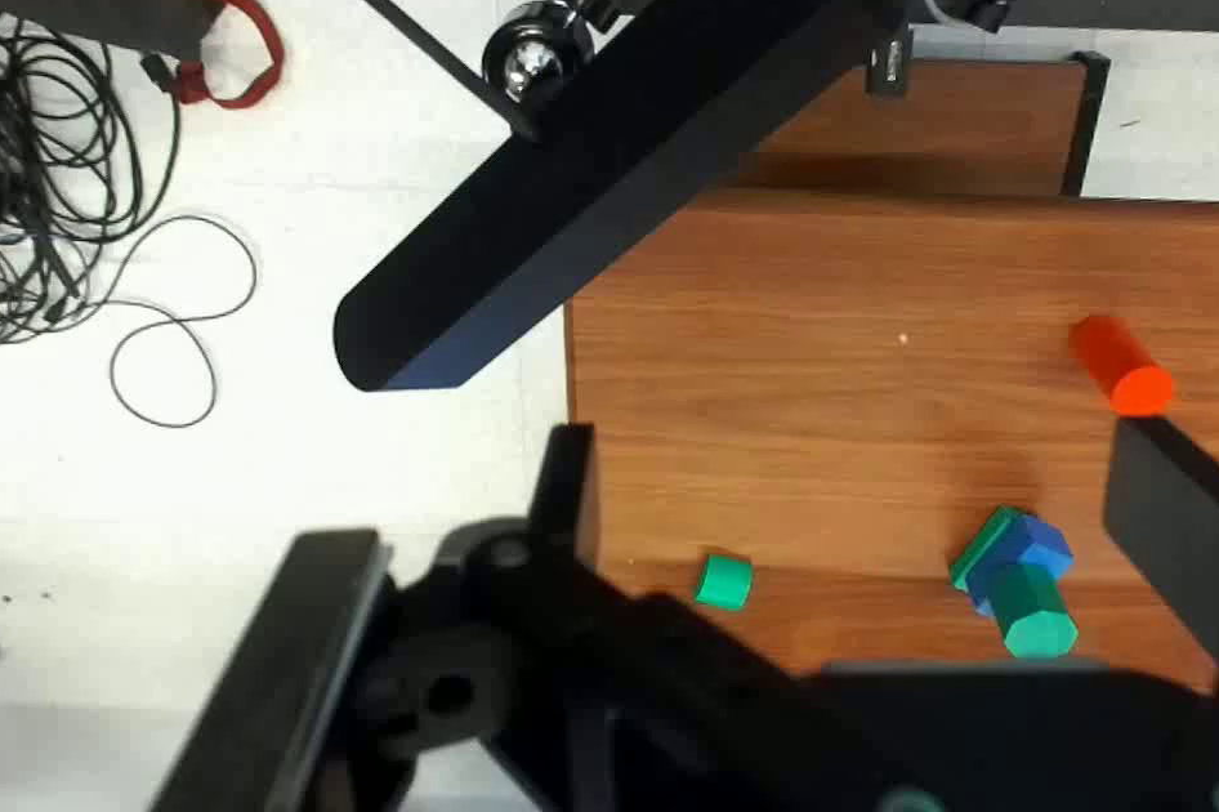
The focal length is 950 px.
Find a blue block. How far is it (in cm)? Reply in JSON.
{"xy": [1032, 543], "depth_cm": 56.1}
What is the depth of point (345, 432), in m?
1.01
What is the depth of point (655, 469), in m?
0.57
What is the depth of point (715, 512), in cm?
58.5
